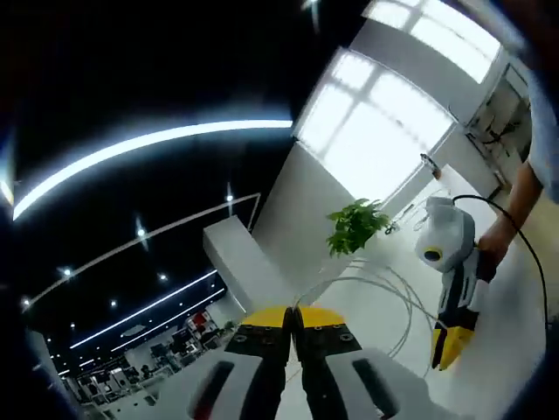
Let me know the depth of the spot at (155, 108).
4.1 feet.
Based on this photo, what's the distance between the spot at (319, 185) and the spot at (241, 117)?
5.1 feet.
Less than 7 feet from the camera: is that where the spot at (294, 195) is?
No.
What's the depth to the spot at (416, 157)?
5.9 feet.
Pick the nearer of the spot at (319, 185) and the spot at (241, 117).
The spot at (241, 117).
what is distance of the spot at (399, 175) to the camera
6.6 feet.
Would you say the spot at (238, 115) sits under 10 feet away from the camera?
Yes.
